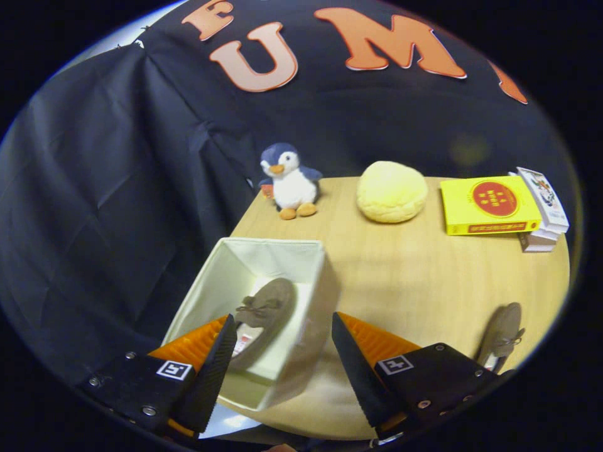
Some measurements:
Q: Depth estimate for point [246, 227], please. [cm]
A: The depth is 61.2 centimetres.
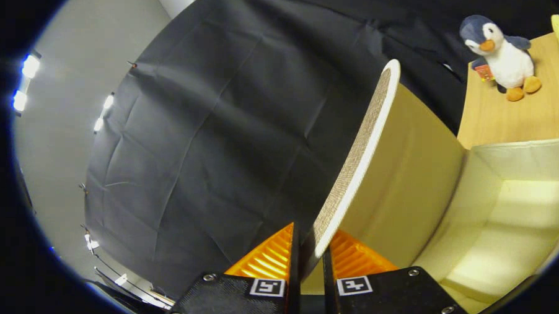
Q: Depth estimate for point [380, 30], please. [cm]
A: The depth is 55.2 centimetres.
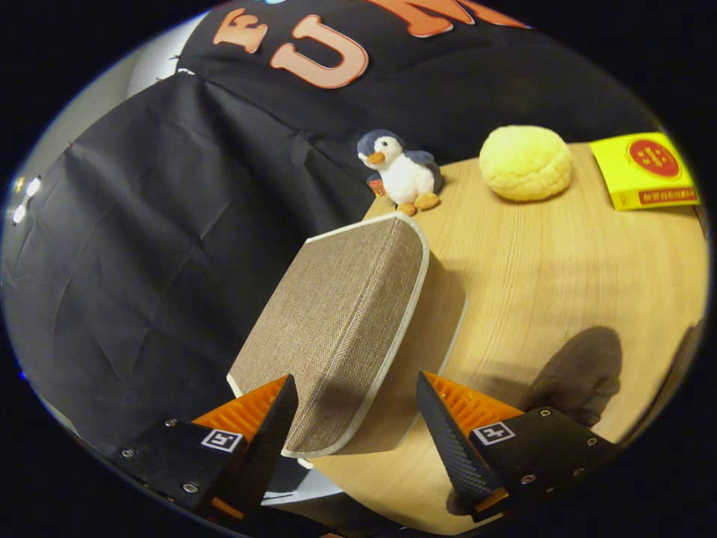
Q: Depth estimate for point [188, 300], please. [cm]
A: The depth is 63.2 centimetres.
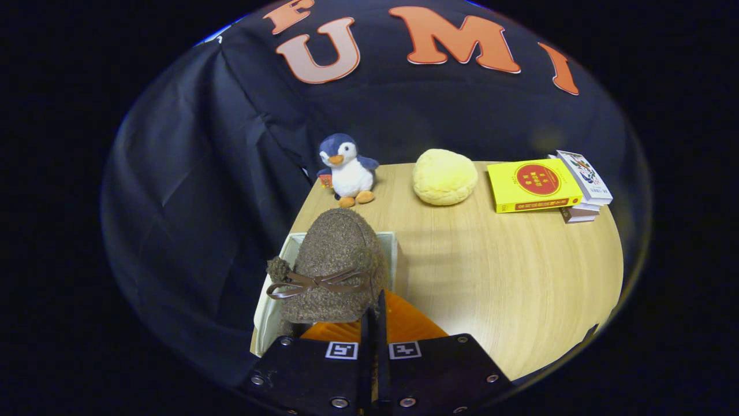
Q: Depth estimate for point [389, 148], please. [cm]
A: The depth is 65.6 centimetres.
